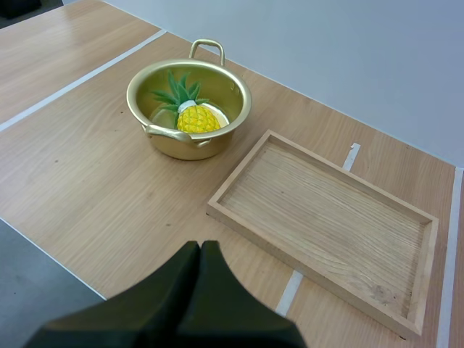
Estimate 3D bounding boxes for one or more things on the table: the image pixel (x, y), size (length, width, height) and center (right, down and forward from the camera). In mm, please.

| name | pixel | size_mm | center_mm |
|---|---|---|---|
| wooden tray | [370, 248] | [261, 166, 25] | [121, 58, 362] |

